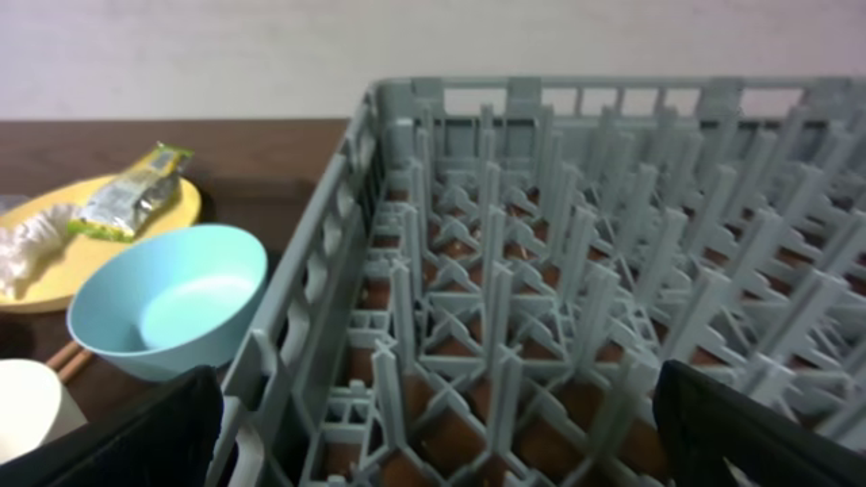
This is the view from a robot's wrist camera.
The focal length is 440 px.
By how much should the gripper move forward to bring its tips level with the yellow plate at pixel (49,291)? Tell me briefly. Something like 224 mm.
Which way to the yellow plate from the tool tip, left or right? Tell me briefly. Confirmed: left.
